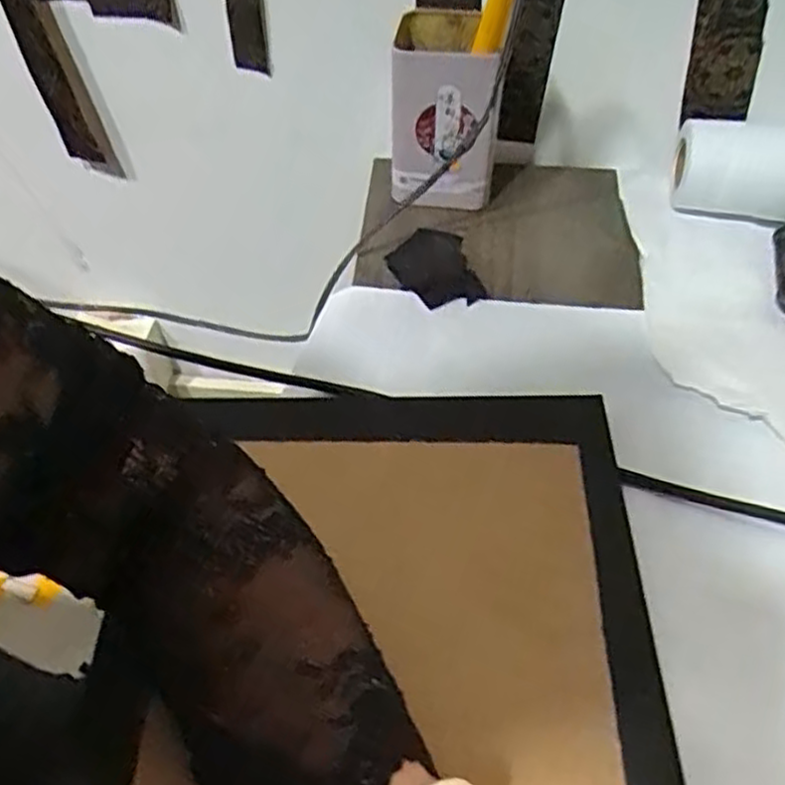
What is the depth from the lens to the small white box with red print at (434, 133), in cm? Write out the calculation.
Opposite edges: (445, 52), (445, 207)
Real span across the view ≈ 10.6 cm
Span in the image = 207 − 52 = 155 px
Focal length ≈ 750 px
Depth = focal length × real span ÷ span in the image = 750 × 10.6 ÷ 155 = 51.3 cm
